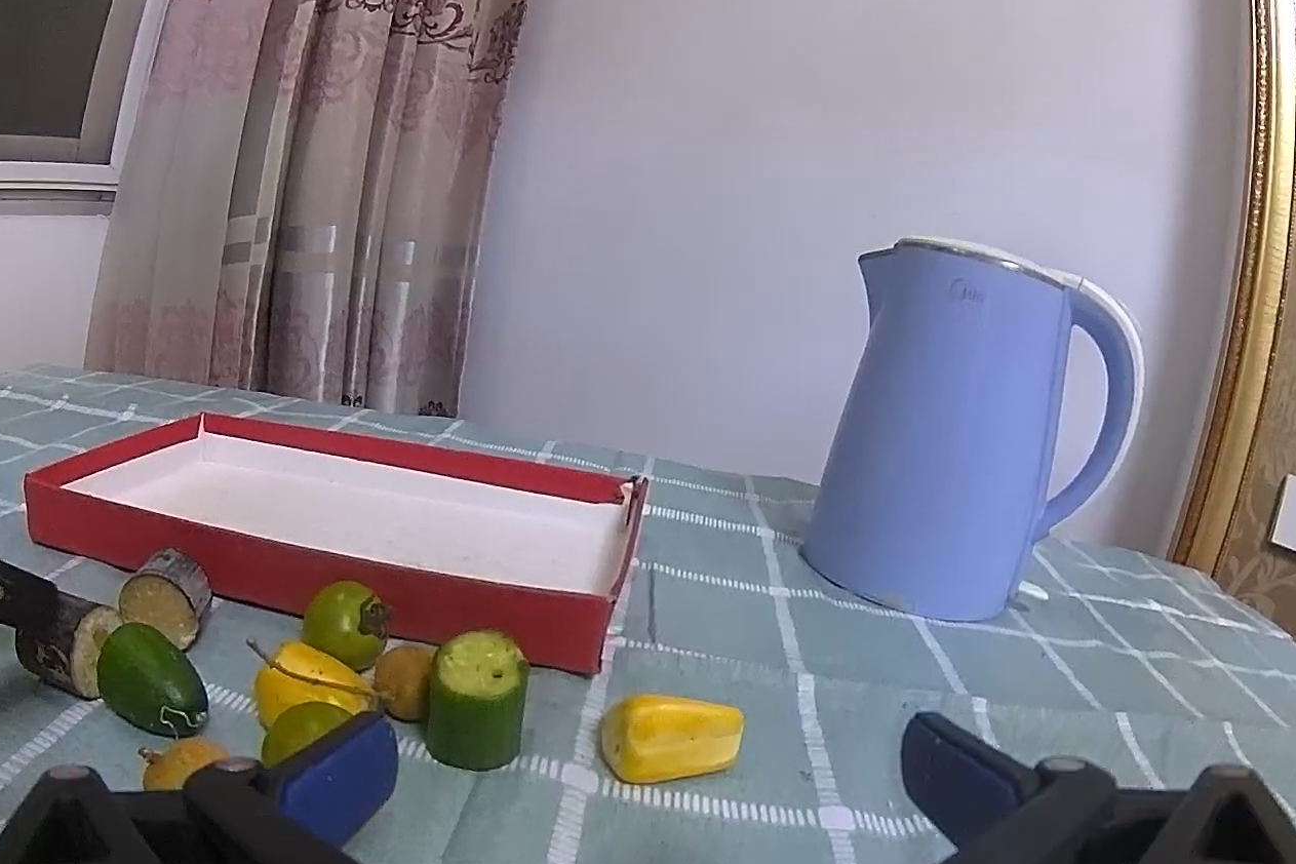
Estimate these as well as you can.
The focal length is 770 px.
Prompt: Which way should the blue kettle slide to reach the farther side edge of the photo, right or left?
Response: Left.

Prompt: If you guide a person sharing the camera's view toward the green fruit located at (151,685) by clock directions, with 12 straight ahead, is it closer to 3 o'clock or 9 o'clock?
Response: 9 o'clock.

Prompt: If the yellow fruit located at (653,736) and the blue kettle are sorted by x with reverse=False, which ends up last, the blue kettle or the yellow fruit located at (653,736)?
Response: The blue kettle.

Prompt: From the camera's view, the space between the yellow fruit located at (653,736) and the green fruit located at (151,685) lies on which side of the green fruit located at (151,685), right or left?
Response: Right.

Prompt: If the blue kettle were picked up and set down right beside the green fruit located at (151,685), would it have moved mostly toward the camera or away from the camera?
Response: Toward the camera.

